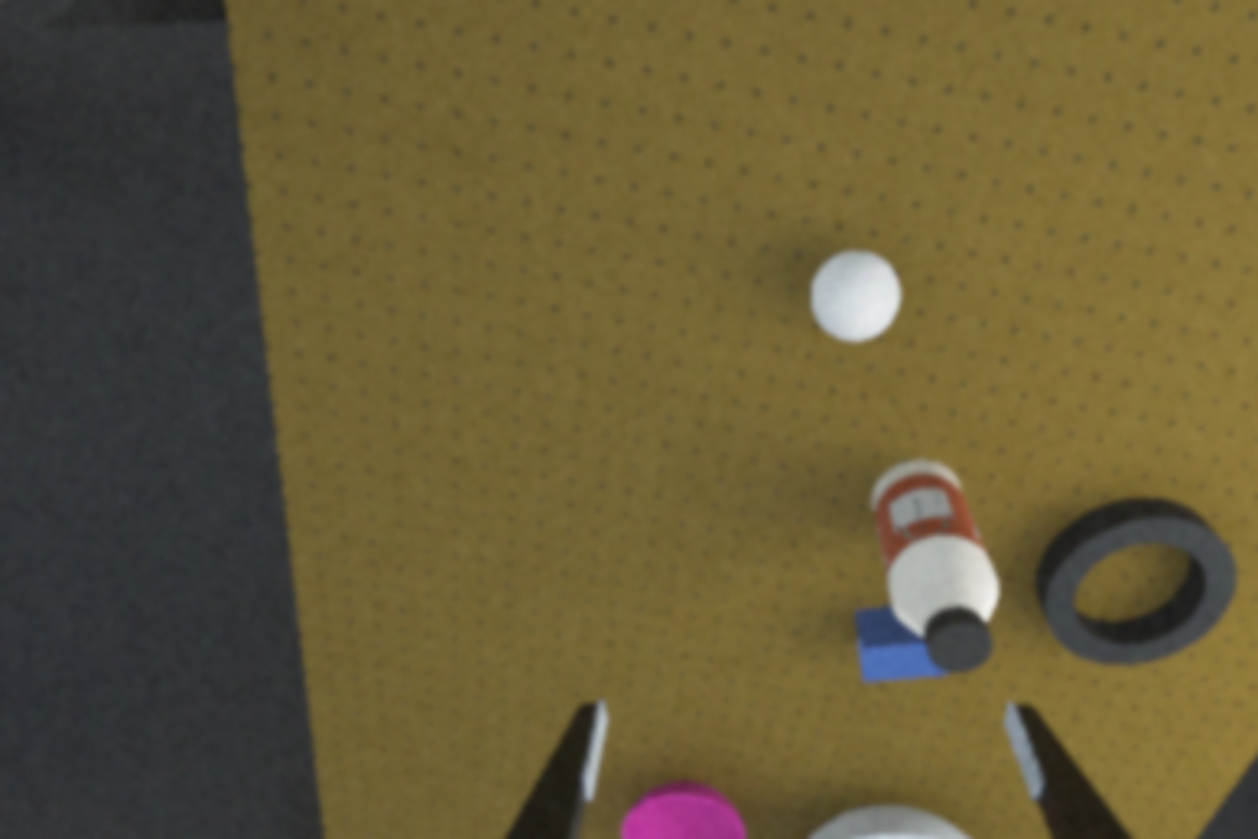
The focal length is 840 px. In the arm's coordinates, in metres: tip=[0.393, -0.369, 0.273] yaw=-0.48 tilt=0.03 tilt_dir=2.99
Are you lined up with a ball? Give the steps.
Ball: pixel (856, 294)
Where the gripper would land: (781, 224)
Gap right in the picture ≈ 0.036 m
Gap up in the picture ≈ -0.023 m
Picture right, in the arm's axes = (cos(yaw), sin(yaw)) = (cos(-0.48), sin(-0.48)) = (0.887, -0.462)
Picture up, in the arm's axes = (-sin(yaw), cos(yaw)) = (0.462, 0.887)
Move = gap right × picture right + gap up × picture up = 0.036 × (0.887, -0.462) + (-0.023) × (0.462, 0.887) = (0.021, -0.037) m
Goal = tip + move = (0.393, -0.369) + (0.021, -0.037) = (0.414, -0.406) m
Distance to move = √(0.021² + (-0.037)²) = 0.043 m
Lined up (within 0.02 m)? 0.043 ≥ 0.02, so no
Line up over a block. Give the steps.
Block: pixel (892, 648)
Where the gripper would land: (781, 224)
Gap right in the picture ≈ 0.073 m
Gap up in the picture ≈ -0.243 m
Picture right, in the arm's axes = (cos(yaw), sin(yaw)) = (cos(-0.48), sin(-0.48)) = (0.887, -0.462)
Picture up, in the arm's axes = (-sin(yaw), cos(yaw)) = (0.462, 0.887)
Move = gap right × picture right + gap up × picture up = 0.073 × (0.887, -0.462) + (-0.243) × (0.462, 0.887) = (-0.048, -0.249) m
Goal = tip + move = (0.393, -0.369) + (-0.048, -0.249) = (0.345, -0.618) m
Distance to move = √((-0.048)² + (-0.249)²) = 0.254 m
Lined up before moving (within 0.02 m)? 0.254 ≥ 0.02, so no
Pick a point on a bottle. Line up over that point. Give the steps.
Bottle: pixel (934, 564)
Where the gripper would land: (781, 224)
Gap right in the picture ≈ 0.077 m
Gap up in the picture ≈ -0.137 m
Picture right, in the arm's axes = (cos(yaw), sin(yaw)) = (cos(-0.48), sin(-0.48)) = (0.887, -0.462)
Picture up, in the arm's axes = (-sin(yaw), cos(yaw)) = (0.462, 0.887)
Move = gap right × picture right + gap up × picture up = 0.077 × (0.887, -0.462) + (-0.137) × (0.462, 0.887) = (0.005, -0.157) m
Goal = tip + move = (0.393, -0.369) + (0.005, -0.157) = (0.398, -0.526) m
Distance to move = √(0.005² + (-0.157)²) = 0.157 m
Lined up before moving (within 0.02 m)? 0.157 ≥ 0.02, so no
